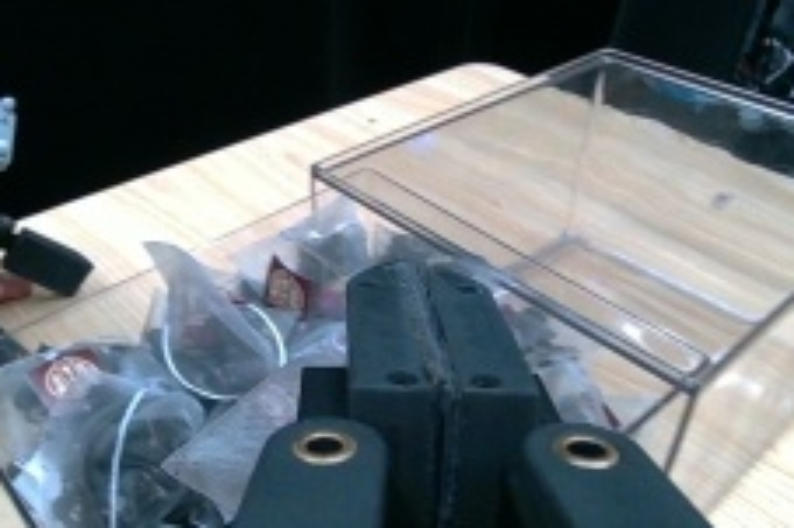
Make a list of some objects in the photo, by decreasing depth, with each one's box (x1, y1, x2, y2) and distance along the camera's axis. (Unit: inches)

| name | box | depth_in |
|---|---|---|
| clear plastic bag | [234, 196, 374, 322] | 9.8 |
| clear plastic bag | [497, 294, 619, 430] | 8.7 |
| clear plastic bag | [147, 241, 294, 402] | 8.6 |

